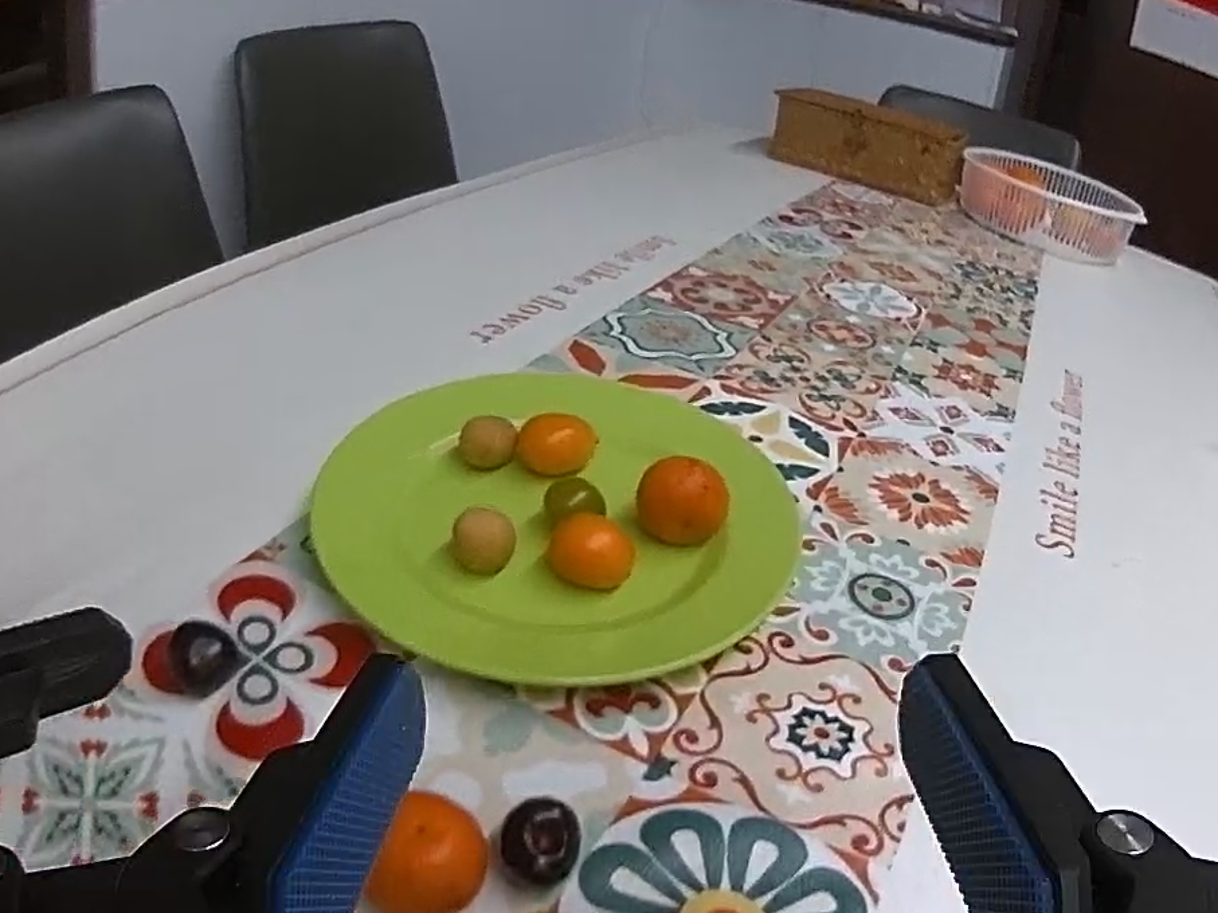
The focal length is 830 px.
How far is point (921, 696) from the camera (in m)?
0.11
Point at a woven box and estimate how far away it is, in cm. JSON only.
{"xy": [854, 141], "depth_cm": 103.5}
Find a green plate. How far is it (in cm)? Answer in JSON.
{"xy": [392, 486], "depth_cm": 37.2}
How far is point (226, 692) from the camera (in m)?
0.27
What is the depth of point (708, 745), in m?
0.29
